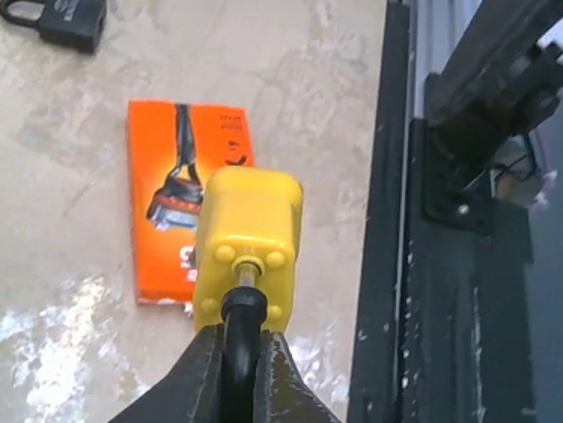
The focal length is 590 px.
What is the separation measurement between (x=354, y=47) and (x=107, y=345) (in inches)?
16.76

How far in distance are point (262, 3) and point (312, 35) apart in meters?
0.06

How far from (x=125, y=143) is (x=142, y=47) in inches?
4.68

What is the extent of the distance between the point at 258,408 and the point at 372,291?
396 mm

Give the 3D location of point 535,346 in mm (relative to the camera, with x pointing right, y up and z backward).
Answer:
(211, -113, -484)

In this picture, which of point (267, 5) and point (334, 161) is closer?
point (334, 161)

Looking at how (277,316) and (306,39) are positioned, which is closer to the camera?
(277,316)

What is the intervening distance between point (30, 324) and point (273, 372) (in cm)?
32.1

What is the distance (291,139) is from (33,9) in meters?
0.26

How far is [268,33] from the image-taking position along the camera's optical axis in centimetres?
61.9

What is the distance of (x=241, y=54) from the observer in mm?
589

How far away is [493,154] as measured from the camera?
553mm

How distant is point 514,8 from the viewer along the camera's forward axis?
0.16 m

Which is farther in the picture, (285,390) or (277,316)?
(277,316)

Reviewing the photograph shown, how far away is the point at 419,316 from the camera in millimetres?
472

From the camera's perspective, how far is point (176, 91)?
53.6 centimetres

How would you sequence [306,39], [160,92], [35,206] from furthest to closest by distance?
[306,39], [160,92], [35,206]

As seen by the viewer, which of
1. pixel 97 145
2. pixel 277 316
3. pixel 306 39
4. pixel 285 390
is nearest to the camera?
pixel 285 390

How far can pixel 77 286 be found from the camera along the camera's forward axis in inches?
15.89

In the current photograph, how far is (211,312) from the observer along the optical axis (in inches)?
5.97

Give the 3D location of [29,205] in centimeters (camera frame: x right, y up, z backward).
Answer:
(-18.5, 0.4, -42.8)

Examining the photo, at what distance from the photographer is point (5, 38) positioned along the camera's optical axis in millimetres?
510

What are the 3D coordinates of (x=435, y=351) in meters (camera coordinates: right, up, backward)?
(0.121, -0.110, -0.457)
